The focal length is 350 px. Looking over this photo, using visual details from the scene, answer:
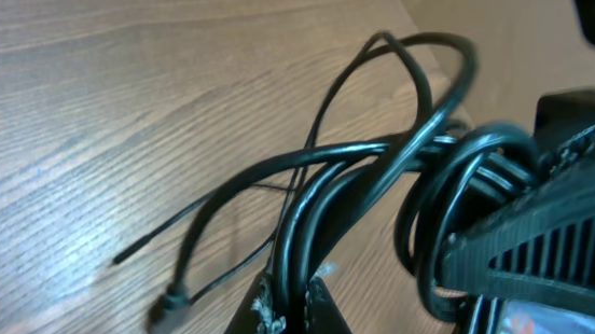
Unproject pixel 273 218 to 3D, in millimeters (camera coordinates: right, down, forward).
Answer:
(-29, 61, 420)

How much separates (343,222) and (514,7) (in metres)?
0.80

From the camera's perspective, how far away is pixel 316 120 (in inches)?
20.41

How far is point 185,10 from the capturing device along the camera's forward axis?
0.45 metres

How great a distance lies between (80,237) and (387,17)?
0.71 meters

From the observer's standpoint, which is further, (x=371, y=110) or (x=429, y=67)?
(x=429, y=67)

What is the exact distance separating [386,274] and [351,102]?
0.28m

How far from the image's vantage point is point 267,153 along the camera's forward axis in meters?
0.45

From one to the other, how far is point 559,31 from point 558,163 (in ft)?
2.41

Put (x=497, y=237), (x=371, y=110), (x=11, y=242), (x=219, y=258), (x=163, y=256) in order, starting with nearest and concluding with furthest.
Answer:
(x=497, y=237) → (x=11, y=242) → (x=163, y=256) → (x=219, y=258) → (x=371, y=110)

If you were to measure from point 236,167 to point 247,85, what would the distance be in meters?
0.12

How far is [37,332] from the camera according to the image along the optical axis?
0.26 metres

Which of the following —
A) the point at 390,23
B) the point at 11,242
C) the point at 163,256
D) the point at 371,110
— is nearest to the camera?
the point at 11,242

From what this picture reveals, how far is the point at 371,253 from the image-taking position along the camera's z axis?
49.4 centimetres

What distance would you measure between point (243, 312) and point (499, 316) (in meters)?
0.09

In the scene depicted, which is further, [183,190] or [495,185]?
[183,190]

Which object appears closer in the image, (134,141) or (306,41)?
(134,141)

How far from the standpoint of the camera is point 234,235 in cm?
38.4

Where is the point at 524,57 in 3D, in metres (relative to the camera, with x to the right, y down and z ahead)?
(0.465, -0.224, 0.714)

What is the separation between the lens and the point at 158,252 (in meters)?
0.33

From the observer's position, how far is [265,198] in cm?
42.2

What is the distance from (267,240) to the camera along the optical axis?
1.329 feet

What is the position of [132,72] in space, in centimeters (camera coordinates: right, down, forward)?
(-17.9, -10.2, 37.6)
